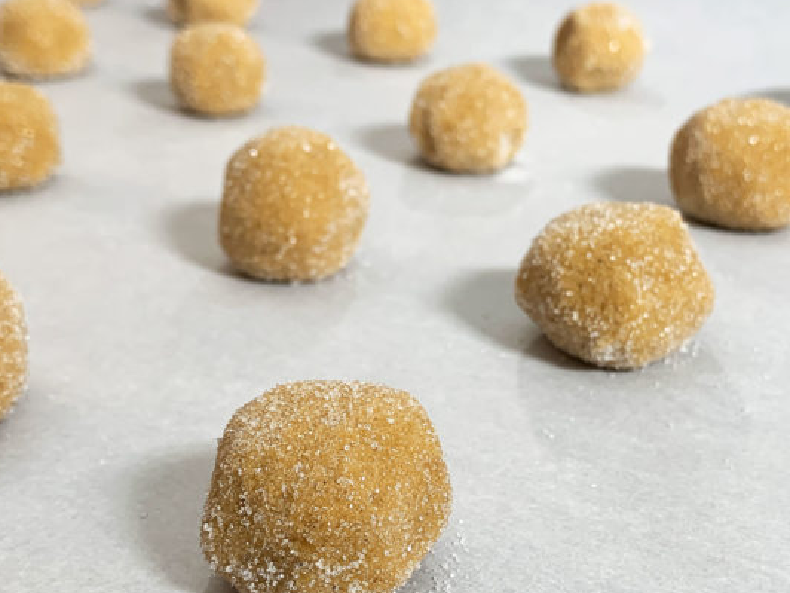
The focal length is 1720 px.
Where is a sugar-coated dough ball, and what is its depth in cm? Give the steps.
Position in the image: (324, 495)
Endpoints: (217, 572), (431, 422)
Span in pixels = sqrt((431 - 217)^2 + (572 - 422)^2) = 261 px
Real span ≈ 3.1 cm
Distance from the camera = focal length * real span / span in pixels = 1720 * 3.1 / 261 = 20.4 cm
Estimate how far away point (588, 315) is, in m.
0.252
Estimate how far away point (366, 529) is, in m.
0.202
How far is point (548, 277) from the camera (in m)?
0.257
